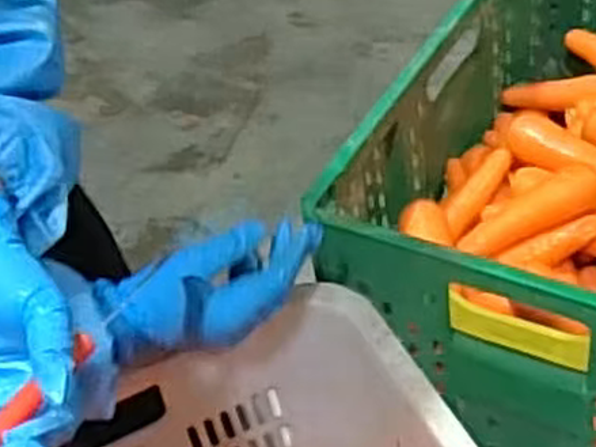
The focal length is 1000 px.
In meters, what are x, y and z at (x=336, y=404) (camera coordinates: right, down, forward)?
(0.031, 0.147, 0.815)

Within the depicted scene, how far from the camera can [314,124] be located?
1366 millimetres

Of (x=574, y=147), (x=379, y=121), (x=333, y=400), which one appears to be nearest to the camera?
(x=333, y=400)

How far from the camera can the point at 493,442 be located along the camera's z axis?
2.971 ft

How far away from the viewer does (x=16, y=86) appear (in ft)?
2.152

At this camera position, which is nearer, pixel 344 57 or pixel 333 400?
pixel 333 400

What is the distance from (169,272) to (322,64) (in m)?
0.858

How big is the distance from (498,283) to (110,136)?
34.09 inches

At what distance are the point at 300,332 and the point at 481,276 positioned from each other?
0.478 ft

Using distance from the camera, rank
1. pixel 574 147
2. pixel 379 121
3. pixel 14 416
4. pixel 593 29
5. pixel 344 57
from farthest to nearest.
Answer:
pixel 344 57 > pixel 593 29 > pixel 574 147 > pixel 379 121 > pixel 14 416

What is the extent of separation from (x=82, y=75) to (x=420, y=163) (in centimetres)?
78.6

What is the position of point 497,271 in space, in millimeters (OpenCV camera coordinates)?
(150, 36, 741)

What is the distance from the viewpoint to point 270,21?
1.610m

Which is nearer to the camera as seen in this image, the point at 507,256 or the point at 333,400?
the point at 333,400

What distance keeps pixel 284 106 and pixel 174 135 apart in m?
0.159

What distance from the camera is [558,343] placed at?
0.786 metres

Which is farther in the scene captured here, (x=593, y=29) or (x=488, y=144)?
(x=593, y=29)

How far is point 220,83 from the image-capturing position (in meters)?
1.487

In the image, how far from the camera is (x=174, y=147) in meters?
1.407

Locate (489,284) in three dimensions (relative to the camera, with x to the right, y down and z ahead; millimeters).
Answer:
(145, 47, 747)

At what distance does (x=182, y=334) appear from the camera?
0.672 m

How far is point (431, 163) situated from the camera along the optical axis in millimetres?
1056

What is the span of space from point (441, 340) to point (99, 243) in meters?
0.290
